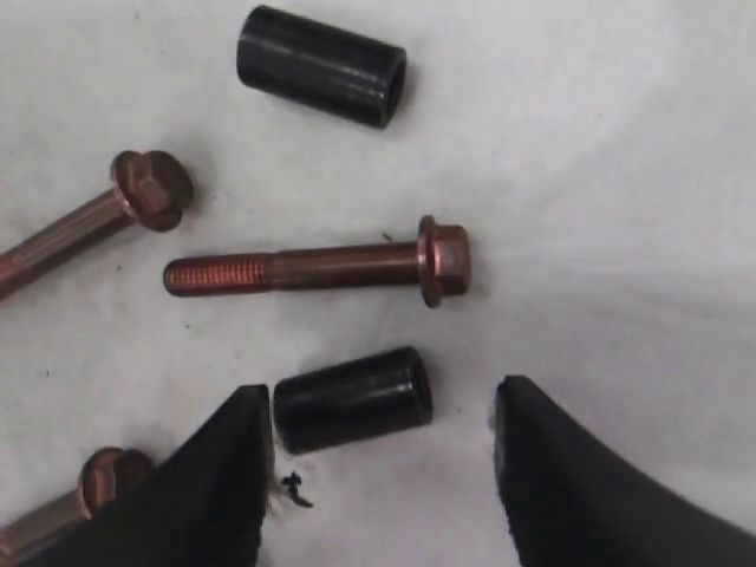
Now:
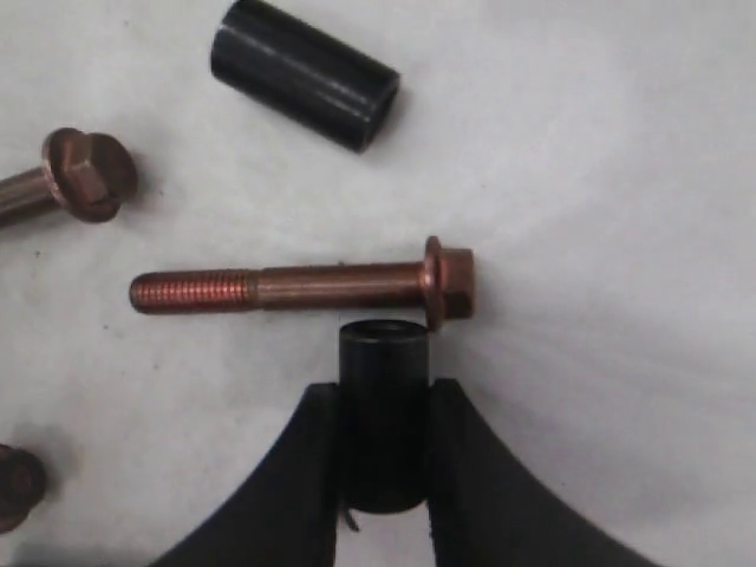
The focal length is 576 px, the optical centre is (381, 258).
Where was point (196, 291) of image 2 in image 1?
moved
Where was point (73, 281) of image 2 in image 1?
[153, 289]
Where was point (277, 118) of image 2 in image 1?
[308, 111]
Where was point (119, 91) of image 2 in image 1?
[165, 110]
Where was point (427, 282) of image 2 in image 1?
moved
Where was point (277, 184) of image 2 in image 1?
[318, 174]
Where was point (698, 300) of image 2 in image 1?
out of view
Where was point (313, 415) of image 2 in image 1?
on the gripper
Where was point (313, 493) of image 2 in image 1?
on the gripper
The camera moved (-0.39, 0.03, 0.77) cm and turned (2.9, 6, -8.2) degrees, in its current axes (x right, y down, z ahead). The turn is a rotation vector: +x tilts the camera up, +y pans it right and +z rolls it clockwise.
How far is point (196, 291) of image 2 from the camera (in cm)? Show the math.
In image 1: it moved, so can't triangulate
Depth ≈ 13.9 cm
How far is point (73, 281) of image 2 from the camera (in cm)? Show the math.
In image 1: (153, 289)
Lens distortion: small
Corrected for the turn = (153, 289) rotated by (-2.9, -6, 8.2) degrees = (75, 281)
Parallax in x = 75 - 73 = 2 px, too small to triangulate
Depth ≈ 15.4 cm
